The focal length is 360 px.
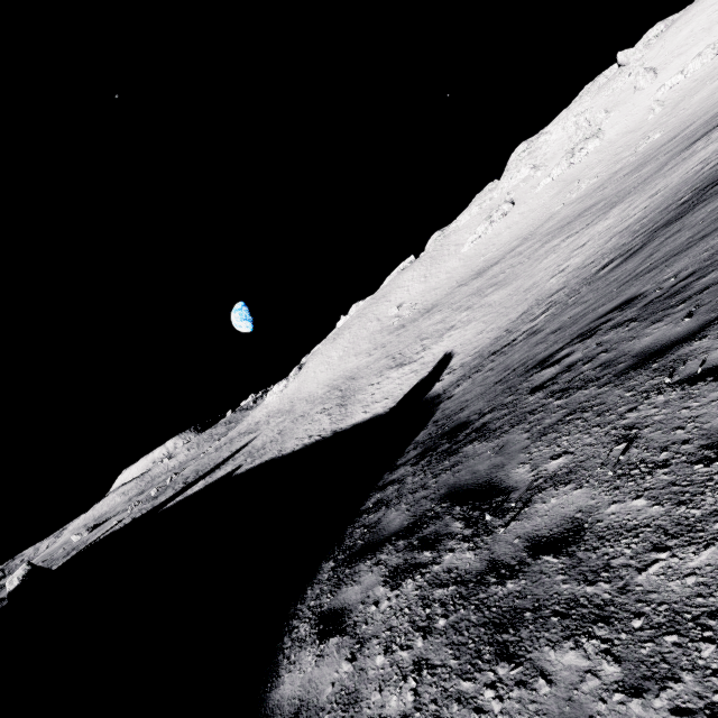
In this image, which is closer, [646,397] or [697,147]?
[646,397]

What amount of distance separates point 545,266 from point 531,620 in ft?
112

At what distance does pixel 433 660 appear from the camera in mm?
2262

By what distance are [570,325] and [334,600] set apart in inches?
360

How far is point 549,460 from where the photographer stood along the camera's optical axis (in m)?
3.47

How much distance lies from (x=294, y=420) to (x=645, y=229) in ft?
168

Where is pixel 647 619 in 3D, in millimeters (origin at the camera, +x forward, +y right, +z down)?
(1677, 1349, 1218)

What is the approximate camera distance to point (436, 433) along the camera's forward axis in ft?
31.3

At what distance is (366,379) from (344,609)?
44.2 m

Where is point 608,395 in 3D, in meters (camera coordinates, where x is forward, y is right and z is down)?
(3.81, 2.65, 0.39)

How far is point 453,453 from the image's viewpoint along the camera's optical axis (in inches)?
240

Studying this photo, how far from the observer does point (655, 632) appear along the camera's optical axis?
1609 mm

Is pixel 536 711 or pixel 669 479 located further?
pixel 669 479

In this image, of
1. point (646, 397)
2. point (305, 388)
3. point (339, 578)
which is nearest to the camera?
point (646, 397)

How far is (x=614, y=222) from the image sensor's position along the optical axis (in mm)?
24375

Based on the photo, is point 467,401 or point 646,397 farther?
point 467,401

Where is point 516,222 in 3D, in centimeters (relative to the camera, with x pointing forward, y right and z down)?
(6284, 2759, -2386)

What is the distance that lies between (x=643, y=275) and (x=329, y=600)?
974cm

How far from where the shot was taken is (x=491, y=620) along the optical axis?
2246mm

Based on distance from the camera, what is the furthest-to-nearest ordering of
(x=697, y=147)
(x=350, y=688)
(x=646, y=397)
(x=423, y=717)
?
1. (x=697, y=147)
2. (x=646, y=397)
3. (x=350, y=688)
4. (x=423, y=717)

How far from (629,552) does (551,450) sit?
1.61m

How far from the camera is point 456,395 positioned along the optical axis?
16484mm

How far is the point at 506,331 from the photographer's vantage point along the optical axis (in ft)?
77.9
